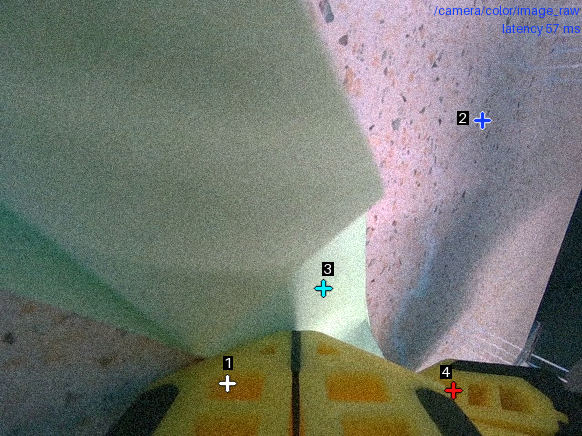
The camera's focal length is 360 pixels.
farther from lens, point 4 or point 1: Point 4.
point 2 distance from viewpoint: 6 inches.
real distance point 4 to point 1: 4 inches.
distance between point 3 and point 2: 4 inches.
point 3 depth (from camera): 4 inches.
